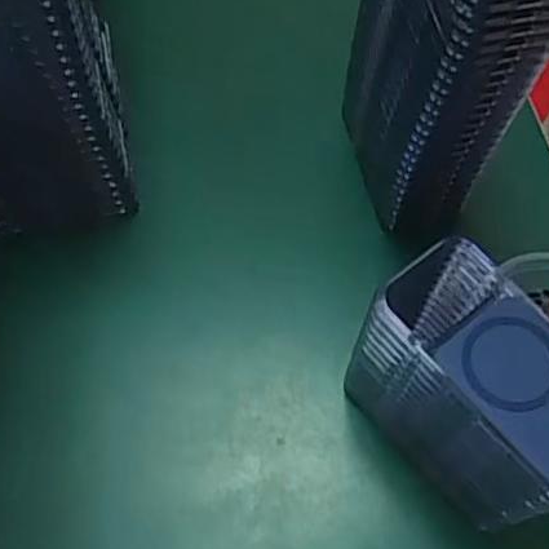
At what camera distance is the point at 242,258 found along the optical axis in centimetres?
65.1

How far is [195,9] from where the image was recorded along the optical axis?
1.149m

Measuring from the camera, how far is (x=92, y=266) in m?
0.649

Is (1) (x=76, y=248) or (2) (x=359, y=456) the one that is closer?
(2) (x=359, y=456)

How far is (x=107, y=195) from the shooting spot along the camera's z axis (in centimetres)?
63.9

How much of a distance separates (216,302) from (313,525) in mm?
201

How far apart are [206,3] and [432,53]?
76.1 cm

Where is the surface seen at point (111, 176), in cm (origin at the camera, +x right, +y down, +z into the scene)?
(-13.6, -8.2, 61.3)

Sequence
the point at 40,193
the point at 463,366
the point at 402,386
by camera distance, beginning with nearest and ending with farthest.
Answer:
the point at 463,366 < the point at 402,386 < the point at 40,193

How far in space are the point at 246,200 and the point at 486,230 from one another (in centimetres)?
32.1

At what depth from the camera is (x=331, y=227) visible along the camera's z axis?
0.663 metres

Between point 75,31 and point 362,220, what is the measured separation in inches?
11.64

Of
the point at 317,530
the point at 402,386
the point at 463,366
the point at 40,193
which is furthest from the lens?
the point at 40,193

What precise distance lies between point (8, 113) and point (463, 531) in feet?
1.488

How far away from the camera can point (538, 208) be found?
2.740ft

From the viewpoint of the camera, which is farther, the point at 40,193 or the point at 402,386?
the point at 40,193

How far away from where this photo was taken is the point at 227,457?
1.794ft

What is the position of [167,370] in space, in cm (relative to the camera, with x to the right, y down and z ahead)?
(-8.7, 7.7, 59.6)

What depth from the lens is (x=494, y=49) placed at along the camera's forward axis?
1.411 feet

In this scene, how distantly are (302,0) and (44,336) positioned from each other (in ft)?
2.498

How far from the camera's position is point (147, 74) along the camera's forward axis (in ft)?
4.026

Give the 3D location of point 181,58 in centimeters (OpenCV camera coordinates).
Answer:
(-15.5, -36.0, 122.3)

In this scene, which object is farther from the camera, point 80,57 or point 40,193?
point 40,193
